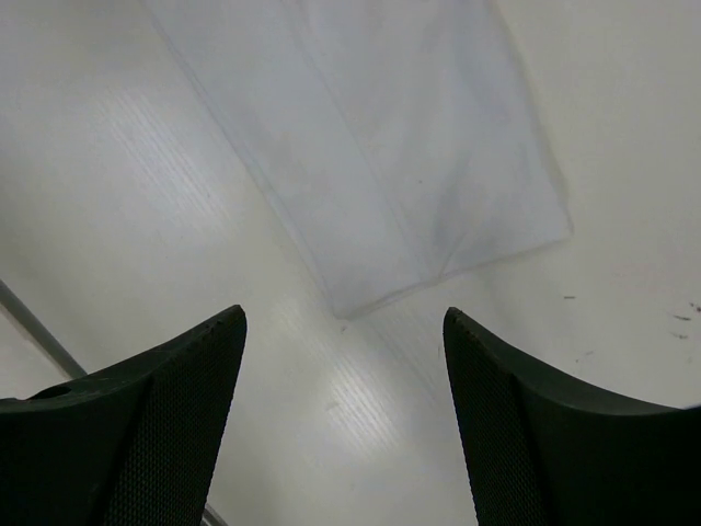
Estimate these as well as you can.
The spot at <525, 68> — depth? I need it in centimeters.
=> 26.0 cm
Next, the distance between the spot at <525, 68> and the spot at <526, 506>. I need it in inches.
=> 10.0 in
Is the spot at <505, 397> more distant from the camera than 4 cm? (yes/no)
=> Yes
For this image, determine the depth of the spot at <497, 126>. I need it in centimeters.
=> 27.0 cm
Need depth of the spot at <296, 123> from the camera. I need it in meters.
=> 0.276 m
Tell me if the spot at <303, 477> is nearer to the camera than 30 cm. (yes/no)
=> No
